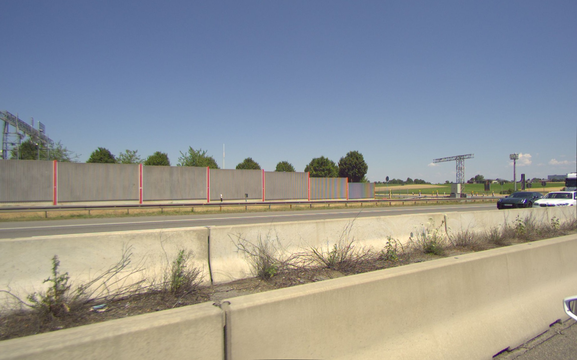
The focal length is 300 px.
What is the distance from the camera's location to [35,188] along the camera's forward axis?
73.9ft

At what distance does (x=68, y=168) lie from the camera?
23.6m

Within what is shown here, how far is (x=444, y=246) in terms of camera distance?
6884mm

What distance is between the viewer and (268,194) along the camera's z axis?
32.7 meters

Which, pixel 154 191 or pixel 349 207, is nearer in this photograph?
pixel 349 207

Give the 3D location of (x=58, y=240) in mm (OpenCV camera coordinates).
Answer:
(-6502, 1575, 8297)

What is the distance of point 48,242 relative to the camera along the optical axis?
806cm

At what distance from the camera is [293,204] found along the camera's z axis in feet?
94.7

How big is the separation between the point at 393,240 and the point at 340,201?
1058 inches

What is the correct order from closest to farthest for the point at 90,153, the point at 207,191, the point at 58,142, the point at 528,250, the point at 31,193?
the point at 528,250 < the point at 31,193 < the point at 207,191 < the point at 58,142 < the point at 90,153

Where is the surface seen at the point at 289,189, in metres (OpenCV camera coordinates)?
(-0.14, 0.77, 34.11)

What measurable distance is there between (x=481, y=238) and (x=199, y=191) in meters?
25.6

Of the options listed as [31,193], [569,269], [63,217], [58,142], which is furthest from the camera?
[58,142]

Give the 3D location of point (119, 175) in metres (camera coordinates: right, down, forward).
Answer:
(-14.73, -0.57, 25.39)

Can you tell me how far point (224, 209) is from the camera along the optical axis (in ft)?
69.6

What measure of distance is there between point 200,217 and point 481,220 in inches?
495

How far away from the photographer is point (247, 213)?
1823cm

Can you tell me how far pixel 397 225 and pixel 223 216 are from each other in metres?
11.3

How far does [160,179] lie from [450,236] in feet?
83.2

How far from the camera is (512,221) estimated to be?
28.2 ft

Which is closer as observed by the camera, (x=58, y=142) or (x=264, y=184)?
(x=264, y=184)

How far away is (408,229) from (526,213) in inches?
229

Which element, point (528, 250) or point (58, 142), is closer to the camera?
point (528, 250)
